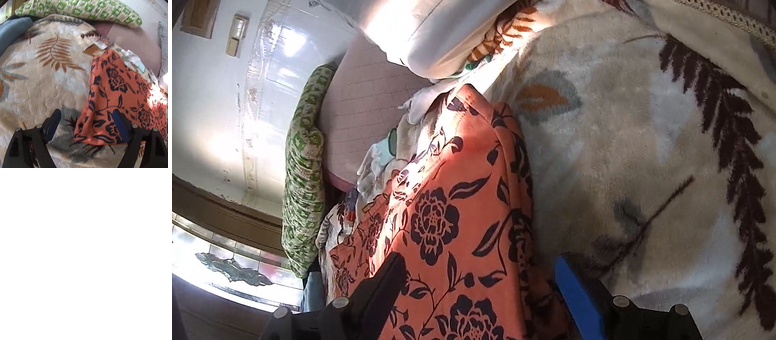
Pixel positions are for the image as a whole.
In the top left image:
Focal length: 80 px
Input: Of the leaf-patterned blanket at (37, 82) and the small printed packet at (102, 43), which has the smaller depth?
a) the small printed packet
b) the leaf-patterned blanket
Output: b) the leaf-patterned blanket
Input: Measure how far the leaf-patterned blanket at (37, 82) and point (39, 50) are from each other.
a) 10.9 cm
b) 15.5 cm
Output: a) 10.9 cm
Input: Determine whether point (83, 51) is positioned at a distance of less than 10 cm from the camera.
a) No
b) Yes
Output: a) No
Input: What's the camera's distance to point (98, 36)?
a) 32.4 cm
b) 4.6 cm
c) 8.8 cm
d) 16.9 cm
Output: a) 32.4 cm
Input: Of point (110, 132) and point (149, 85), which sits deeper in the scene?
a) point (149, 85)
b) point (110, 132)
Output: a) point (149, 85)
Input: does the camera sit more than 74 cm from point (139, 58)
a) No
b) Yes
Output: a) No
